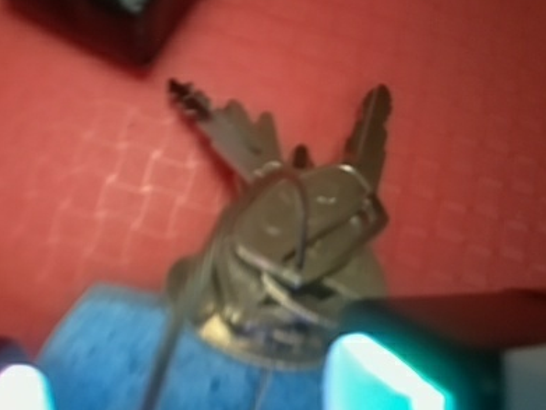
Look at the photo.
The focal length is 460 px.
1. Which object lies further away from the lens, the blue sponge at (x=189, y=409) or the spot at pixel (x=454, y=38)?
The spot at pixel (x=454, y=38).
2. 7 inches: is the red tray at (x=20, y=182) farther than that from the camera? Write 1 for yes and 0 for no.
0
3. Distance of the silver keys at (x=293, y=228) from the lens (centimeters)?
About 8.3 centimeters.
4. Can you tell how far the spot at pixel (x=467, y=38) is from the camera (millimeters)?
About 125 millimeters.
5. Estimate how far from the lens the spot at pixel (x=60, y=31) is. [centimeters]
About 10.4 centimeters.
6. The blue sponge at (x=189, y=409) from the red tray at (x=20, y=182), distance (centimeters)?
About 6.3 centimeters.
